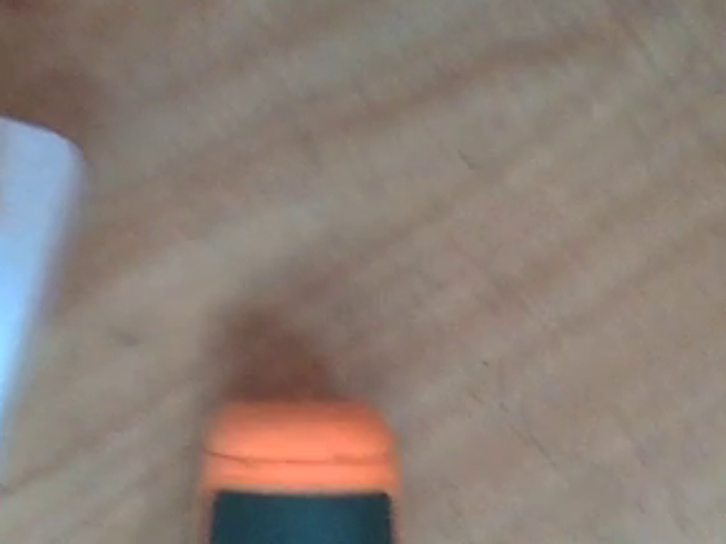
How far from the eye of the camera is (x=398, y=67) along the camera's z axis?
21.1 centimetres

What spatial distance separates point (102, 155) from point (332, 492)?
0.09m

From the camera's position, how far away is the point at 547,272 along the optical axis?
20.9cm

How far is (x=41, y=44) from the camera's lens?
199mm

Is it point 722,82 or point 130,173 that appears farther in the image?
point 722,82

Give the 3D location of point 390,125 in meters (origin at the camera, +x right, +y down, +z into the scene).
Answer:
(0.005, -0.029, 0.208)

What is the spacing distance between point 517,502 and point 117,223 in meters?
0.10

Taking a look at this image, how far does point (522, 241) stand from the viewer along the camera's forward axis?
209mm

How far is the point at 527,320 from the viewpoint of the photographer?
20.7cm

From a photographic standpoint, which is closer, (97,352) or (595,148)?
(97,352)

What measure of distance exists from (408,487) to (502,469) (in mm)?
19

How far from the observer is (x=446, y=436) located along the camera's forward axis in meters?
0.20

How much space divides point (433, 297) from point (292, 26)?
0.204 feet

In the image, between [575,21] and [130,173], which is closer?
[130,173]

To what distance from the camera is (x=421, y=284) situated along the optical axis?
8.03 inches

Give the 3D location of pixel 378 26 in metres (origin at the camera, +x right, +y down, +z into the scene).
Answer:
(0.002, -0.049, 0.211)

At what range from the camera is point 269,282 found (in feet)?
0.65

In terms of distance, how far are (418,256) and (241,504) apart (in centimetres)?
6.9

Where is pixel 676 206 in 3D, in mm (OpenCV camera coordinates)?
(63, -12, 216)

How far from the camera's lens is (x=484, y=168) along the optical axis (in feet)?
0.69

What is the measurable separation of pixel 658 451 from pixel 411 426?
0.165 feet
